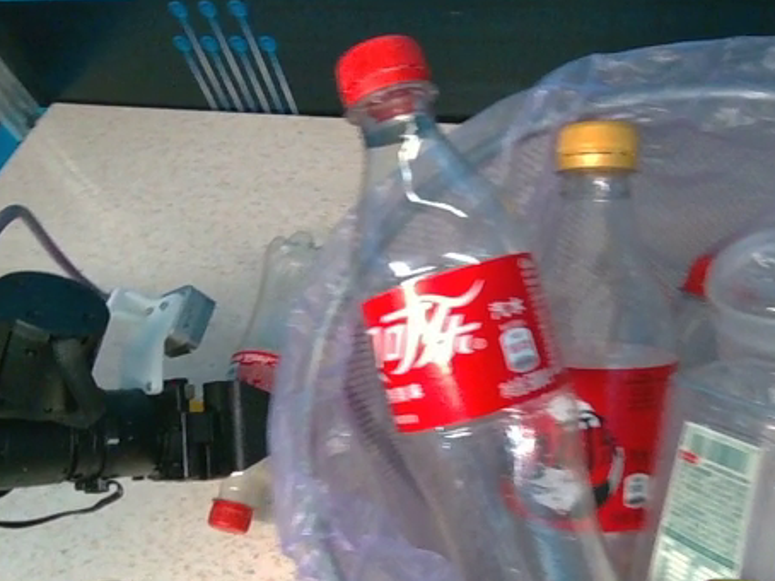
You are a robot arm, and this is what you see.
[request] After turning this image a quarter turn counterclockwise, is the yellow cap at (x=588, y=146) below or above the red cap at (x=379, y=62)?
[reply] above
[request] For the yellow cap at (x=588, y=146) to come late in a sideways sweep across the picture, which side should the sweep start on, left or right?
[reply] left
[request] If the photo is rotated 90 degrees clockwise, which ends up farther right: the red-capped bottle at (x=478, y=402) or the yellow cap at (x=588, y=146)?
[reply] the yellow cap
